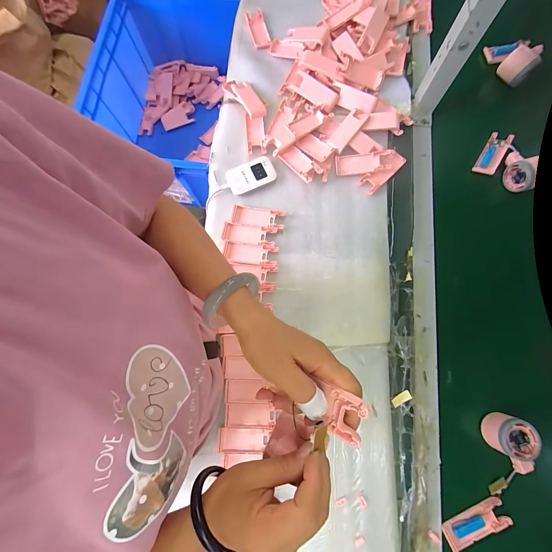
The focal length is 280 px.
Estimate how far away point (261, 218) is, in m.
0.549
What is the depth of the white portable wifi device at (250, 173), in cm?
56.9
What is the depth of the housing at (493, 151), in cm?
57.6
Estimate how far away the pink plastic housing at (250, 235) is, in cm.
54.5
